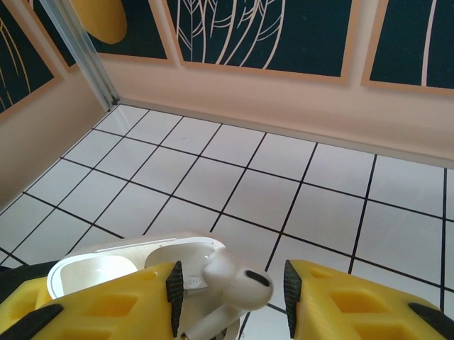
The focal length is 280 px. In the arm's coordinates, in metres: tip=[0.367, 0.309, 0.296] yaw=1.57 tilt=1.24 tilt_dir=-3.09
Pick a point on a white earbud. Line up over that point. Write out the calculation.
White earbud: at (237, 280)
Where the gripper would land: (233, 278)
Error right in the image ≈ 0.001 m
Error up in the image ≈ -0.001 m
Image right, in the arm's axes = (cos(yaw), sin(yaw)) = (cos(1.57), sin(1.57)) = (0.001, 1.000)
Image up, in the arm's axes = (-sin(yaw), cos(yaw)) = (-1.000, 0.001)
Move = error right · image right + error up · image up = 0.001 · (0.001, 1.000) + (-0.001) · (-1.000, 0.001) = (0.001, 0.001) m
Goal = tip + move = (0.367, 0.309) + (0.001, 0.001) = (0.368, 0.310) m
Length of the move = √(0.001² + 0.001²) = 0.001 m
Lined up before moving (within 0.02 m)? 0.001 < 0.02, so yes
